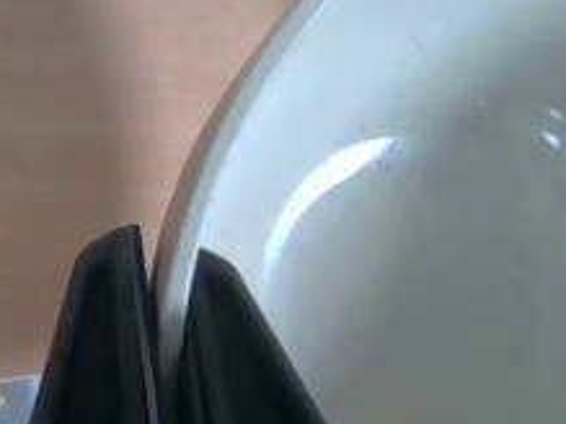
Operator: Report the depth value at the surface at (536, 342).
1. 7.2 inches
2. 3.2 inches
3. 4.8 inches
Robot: 1.
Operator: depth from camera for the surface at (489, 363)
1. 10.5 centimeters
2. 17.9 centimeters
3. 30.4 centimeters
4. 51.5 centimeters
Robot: 2.
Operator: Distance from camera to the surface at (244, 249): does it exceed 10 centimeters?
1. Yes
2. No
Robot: 1.
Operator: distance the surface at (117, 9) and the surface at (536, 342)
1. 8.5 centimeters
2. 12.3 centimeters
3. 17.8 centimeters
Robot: 2.
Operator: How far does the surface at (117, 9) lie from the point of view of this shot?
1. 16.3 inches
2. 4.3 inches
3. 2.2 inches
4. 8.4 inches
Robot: 4.
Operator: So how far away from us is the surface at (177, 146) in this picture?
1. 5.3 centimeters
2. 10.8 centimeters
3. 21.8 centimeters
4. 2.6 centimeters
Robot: 3.
